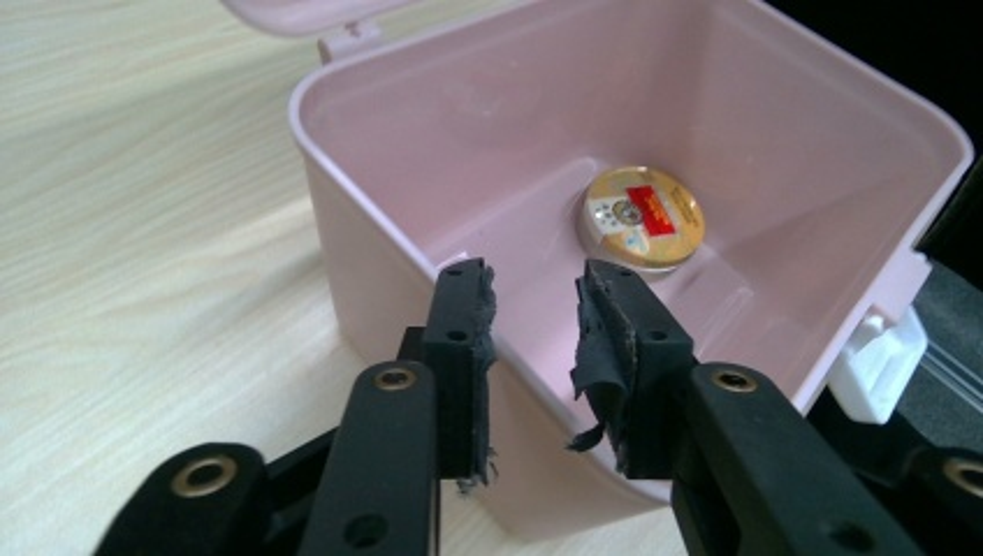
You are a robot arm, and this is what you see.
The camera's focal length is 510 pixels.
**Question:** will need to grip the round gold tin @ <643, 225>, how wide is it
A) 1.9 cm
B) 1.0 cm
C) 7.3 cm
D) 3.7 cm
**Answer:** C

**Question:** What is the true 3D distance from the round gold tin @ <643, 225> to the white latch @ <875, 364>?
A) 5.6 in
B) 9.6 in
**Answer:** A

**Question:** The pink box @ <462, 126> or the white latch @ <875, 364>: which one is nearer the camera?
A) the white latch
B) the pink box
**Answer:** A

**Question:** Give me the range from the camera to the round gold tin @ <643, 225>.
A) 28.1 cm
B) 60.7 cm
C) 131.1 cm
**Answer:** A

